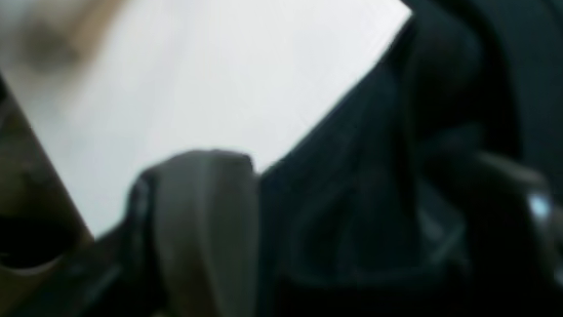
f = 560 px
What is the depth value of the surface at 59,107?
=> 29.1 centimeters
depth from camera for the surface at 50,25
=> 31.9 centimeters
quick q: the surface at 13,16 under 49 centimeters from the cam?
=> yes
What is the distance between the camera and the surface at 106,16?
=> 31.0 centimeters
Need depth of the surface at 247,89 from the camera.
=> 26.4 centimeters
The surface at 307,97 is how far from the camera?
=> 25.1 centimeters
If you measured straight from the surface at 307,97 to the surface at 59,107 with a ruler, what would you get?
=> 12.3 centimeters
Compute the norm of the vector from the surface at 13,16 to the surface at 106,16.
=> 5.5 centimeters
